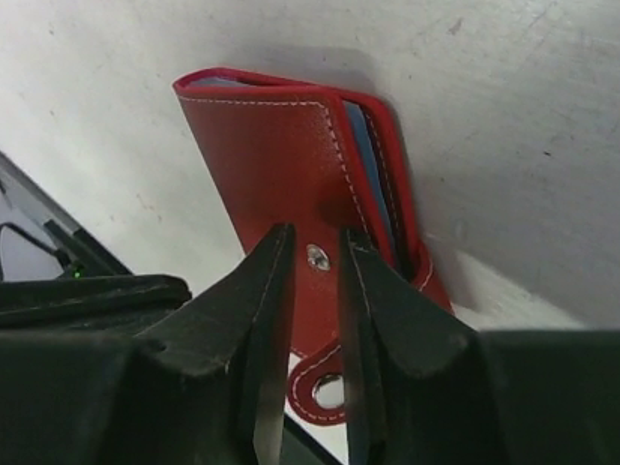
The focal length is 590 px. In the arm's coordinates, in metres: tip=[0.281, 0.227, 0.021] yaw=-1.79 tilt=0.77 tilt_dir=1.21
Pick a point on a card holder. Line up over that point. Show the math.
Card holder: pixel (302, 153)
Going straight down, the gripper lands at: (333, 223)
Gap right in the image ≈ -0.012 m
Gap up in the image ≈ 0.017 m
Image right, in the arm's axes = (cos(yaw), sin(yaw)) = (cos(-1.79), sin(-1.79)) = (-0.217, -0.976)
Image up, in the arm's axes = (-sin(yaw), cos(yaw)) = (0.976, -0.217)
Move = gap right * image right + gap up * image up = -0.012 * (-0.217, -0.976) + 0.017 * (0.976, -0.217) = (0.019, 0.008) m
New position = tip + move = (0.281, 0.227) + (0.019, 0.008) = (0.300, 0.235) m
Distance to move = sqrt(0.019^2 + 0.008^2) = 0.021 m
Already lined up (within 0.02 m)? 0.021 >= 0.02, so no
